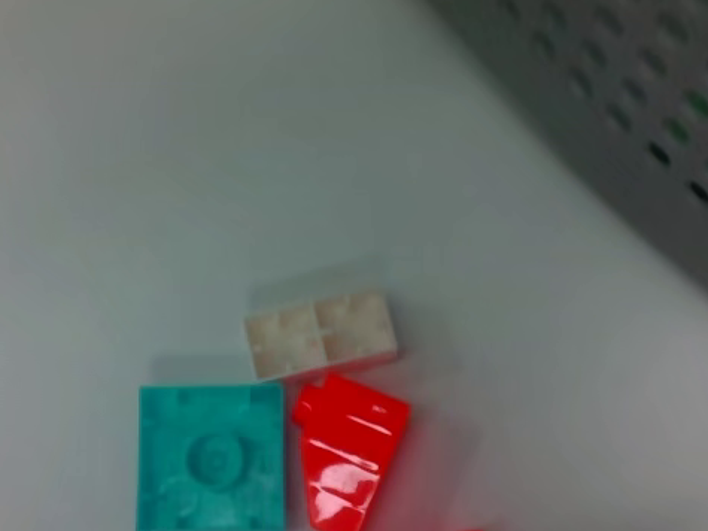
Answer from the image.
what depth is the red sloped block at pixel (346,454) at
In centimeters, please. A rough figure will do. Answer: about 19 centimeters
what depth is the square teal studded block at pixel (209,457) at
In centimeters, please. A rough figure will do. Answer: about 19 centimeters
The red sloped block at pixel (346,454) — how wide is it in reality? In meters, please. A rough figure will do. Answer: about 0.02 meters
